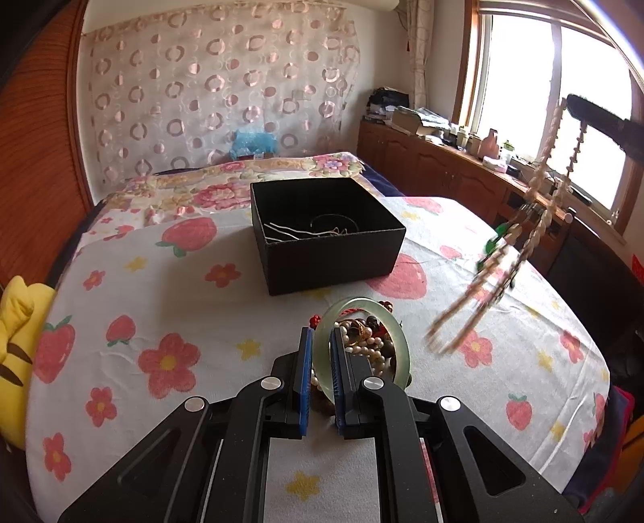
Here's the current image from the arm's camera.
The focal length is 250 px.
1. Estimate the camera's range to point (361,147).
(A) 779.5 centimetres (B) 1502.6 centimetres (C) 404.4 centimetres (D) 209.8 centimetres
D
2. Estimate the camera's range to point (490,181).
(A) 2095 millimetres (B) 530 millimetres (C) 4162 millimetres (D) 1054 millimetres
D
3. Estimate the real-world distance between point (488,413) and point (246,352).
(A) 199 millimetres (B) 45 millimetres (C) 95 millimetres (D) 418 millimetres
A
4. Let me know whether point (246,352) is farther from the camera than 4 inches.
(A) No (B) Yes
B
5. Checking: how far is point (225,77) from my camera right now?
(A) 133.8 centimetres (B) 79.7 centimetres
A
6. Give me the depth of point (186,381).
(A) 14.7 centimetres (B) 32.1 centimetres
A
